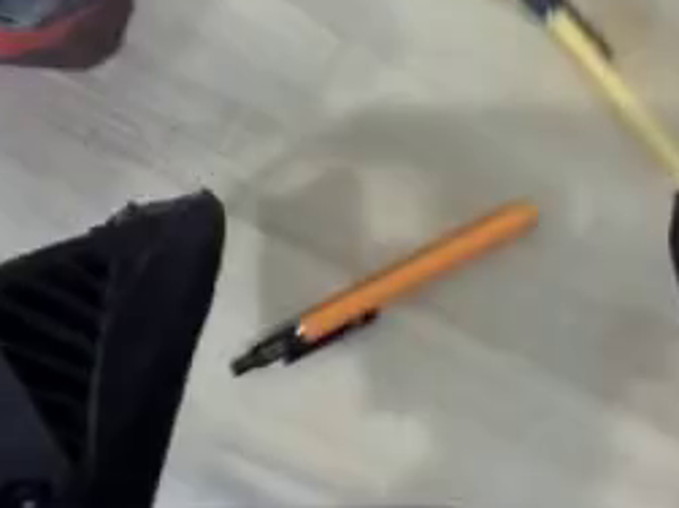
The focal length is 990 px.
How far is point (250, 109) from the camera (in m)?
0.419
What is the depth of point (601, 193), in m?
0.438
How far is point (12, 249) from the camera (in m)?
0.409
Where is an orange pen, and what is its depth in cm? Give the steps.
Location: (499, 228)
Edge pixels: (237, 371), (536, 209)
Size in pixels = √((536 − 237)² + (371 − 209)²) = 340 px
True size ≈ 14.4 cm
Depth = focal length × true size / size in pixels = 990 × 14.4 / 340 = 41.9 cm
